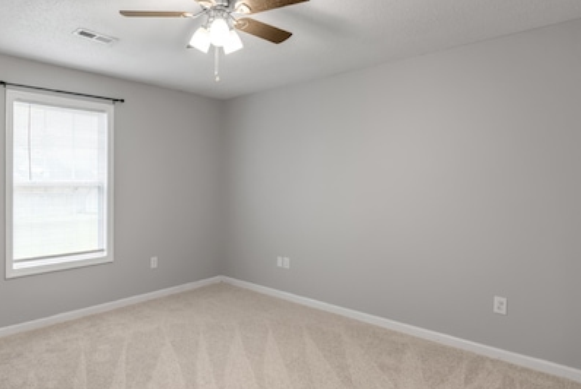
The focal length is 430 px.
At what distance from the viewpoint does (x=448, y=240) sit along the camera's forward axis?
3724 mm

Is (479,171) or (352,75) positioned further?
(352,75)

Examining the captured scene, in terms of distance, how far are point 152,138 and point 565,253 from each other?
3756mm

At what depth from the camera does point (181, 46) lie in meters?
3.21

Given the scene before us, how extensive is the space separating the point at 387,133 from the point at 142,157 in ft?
8.30

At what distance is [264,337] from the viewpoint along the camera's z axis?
12.0 feet

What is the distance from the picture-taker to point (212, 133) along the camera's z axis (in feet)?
17.2

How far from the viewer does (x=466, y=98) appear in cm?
358

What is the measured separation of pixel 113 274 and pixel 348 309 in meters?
2.37

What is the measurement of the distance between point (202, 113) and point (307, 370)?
3.21 m

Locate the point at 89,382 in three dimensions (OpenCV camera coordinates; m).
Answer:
(-1.30, 1.20, 2.71)

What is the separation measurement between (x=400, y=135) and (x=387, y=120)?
19 centimetres

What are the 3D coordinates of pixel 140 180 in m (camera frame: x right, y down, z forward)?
(-1.64, -0.15, 4.48)

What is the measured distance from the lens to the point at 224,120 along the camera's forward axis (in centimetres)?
537

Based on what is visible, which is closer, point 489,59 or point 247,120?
point 489,59

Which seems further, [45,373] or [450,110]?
[450,110]

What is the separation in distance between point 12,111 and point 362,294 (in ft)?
11.7

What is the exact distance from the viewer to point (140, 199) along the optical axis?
4.49 meters

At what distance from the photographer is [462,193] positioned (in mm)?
3644

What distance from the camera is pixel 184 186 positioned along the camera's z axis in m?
4.95

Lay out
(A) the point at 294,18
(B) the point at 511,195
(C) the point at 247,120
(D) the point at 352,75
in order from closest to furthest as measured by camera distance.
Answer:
(A) the point at 294,18
(B) the point at 511,195
(D) the point at 352,75
(C) the point at 247,120

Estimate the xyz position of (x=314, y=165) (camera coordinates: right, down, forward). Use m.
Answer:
(0.23, -0.31, 4.54)

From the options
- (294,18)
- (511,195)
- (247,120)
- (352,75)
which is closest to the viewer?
(294,18)
